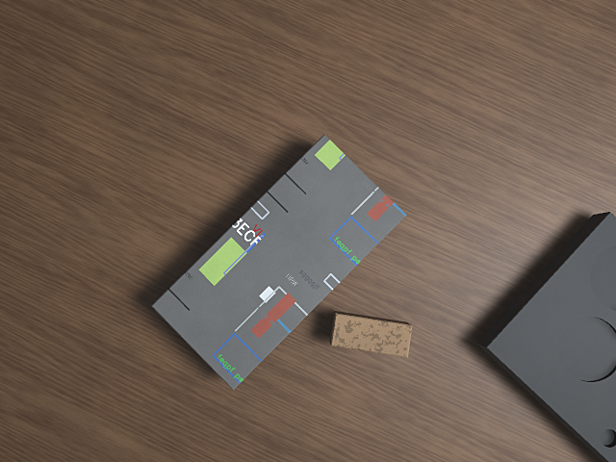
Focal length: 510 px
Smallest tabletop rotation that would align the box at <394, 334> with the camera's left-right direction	9 degrees
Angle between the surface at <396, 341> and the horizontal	0 degrees
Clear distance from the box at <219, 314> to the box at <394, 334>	13mm
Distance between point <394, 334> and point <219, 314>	116mm
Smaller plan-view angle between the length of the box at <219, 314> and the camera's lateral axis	45 degrees
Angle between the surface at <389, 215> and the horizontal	0 degrees
